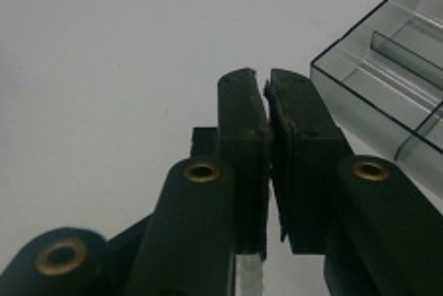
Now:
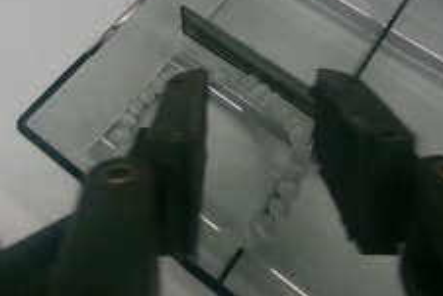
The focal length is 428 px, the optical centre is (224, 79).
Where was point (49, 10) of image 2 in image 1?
[290, 36]
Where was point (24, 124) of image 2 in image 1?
[315, 62]
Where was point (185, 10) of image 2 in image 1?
[375, 33]
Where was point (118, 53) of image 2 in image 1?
[347, 45]
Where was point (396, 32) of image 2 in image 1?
out of view
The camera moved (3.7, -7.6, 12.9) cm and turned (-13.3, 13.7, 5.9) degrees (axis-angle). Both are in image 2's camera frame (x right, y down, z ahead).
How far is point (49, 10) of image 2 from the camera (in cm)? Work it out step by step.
In image 1: (290, 36)
Lens distortion: small
Corrected for the turn = (290, 36) rotated by (13.3, -13.7, -5.9) degrees = (177, -70)
Shift in x = 177 − 49 = 128 px
Pixels from centre = 177 − 224 = -47 px
Depth = (focal length × move right − pixels from centre × move ahead) / shift = (428 × 3.7 − (-47) × 12.9) / 128 = (1583.6 − (-606.3)) / 128 = 2189.9 / 128 = 17.1 cm
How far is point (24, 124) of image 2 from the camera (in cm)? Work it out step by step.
In image 1: (315, 62)
Lens distortion: small
Corrected for the turn = (315, 62) rotated by (13.3, -13.7, -5.9) degrees = (205, -43)
Shift in x = 205 − 24 = 181 px
Pixels from centre = 205 − 224 = -19 px
Depth = (focal length × move right − pixels from centre × move ahead) / shift = (428 × 3.7 − (-19) × 12.9) / 181 = (1583.6 − (-245.1)) / 181 = 1828.7 / 181 = 10.1 cm
